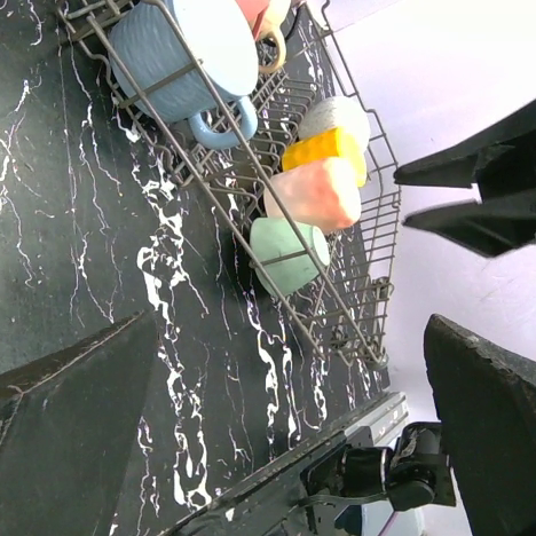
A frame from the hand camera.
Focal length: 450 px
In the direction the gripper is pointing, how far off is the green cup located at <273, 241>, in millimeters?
227
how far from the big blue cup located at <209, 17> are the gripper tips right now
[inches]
11.6
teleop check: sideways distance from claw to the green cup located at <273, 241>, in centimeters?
left: 2.1
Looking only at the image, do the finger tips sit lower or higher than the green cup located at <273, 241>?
lower
